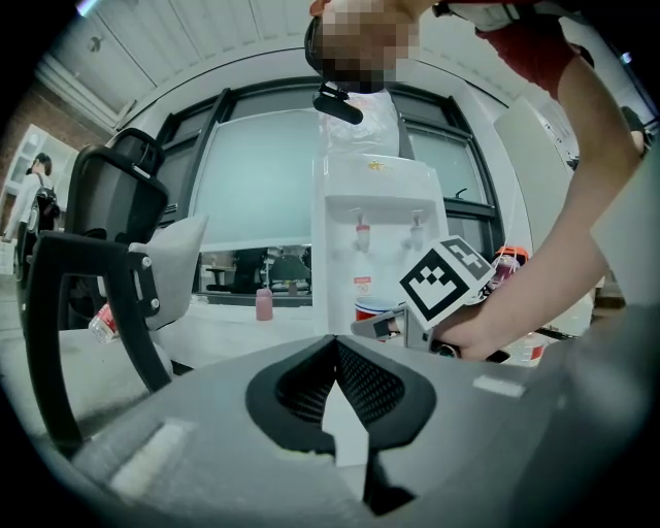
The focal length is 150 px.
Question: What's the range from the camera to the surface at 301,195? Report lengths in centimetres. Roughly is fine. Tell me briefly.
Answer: The distance between the lens and the surface at 301,195 is 100 cm.

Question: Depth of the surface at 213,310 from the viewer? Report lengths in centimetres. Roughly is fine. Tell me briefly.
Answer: Along the camera's viewing axis, the surface at 213,310 is 73 cm out.

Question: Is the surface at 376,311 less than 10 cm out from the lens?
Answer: no

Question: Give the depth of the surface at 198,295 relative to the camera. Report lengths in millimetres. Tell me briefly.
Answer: The estimated depth of the surface at 198,295 from the camera is 867 mm.

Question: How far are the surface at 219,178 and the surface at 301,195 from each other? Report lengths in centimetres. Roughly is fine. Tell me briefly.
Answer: The surface at 301,195 lies at a distance from the surface at 219,178 of about 72 cm.

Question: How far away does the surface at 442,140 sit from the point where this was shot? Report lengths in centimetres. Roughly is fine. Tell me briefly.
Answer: Looking through the camera, the surface at 442,140 is about 105 cm away.

